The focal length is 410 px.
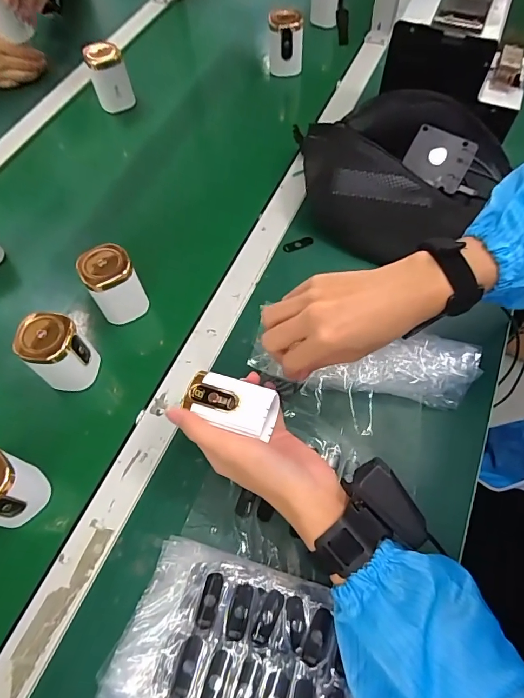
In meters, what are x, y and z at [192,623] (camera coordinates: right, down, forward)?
(-0.054, 0.213, 0.302)

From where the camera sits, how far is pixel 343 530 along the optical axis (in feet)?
0.968

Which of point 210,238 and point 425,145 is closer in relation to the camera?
point 425,145

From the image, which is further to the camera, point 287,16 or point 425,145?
point 287,16

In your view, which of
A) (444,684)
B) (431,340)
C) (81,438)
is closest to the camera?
(444,684)

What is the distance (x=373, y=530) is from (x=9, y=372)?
0.455 m

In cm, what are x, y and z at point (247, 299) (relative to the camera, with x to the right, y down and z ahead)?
(-1.7, -5.9, 51.6)

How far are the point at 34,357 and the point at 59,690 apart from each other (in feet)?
0.941

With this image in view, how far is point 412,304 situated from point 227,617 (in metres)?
0.292

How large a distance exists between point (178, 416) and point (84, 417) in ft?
0.677

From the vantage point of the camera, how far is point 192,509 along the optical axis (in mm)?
380

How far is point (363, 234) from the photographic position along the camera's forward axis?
21.16 inches

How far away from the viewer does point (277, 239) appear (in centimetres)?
55.8

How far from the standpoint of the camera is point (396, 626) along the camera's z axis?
253 mm

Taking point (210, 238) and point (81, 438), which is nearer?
point (81, 438)

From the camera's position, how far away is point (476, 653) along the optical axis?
252mm

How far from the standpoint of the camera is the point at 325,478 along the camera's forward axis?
331 millimetres

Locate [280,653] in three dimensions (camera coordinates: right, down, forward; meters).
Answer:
(0.014, 0.231, 0.290)

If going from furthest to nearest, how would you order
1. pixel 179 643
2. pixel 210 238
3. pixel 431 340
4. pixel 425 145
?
pixel 210 238, pixel 425 145, pixel 431 340, pixel 179 643

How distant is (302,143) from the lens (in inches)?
24.75

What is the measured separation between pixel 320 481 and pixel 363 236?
1.110 feet

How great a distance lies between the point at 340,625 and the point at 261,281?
0.380 meters

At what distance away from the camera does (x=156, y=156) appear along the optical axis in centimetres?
65.6
